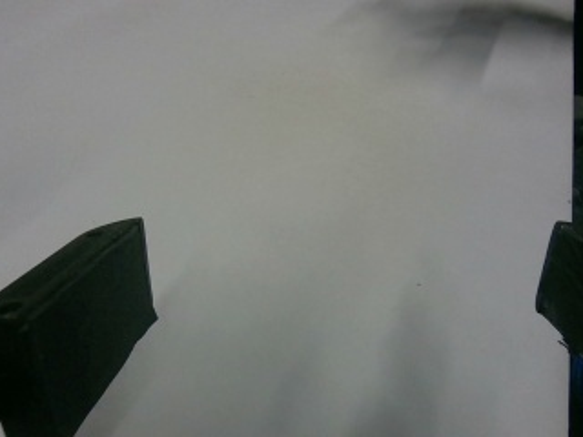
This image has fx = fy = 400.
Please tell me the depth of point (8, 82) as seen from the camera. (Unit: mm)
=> Roughly 277mm.
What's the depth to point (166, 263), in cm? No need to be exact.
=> Roughly 18cm.
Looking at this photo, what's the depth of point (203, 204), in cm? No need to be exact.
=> Roughly 20cm.
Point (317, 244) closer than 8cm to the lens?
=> No.
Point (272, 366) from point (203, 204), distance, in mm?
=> Roughly 91mm.
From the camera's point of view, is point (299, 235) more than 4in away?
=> Yes.
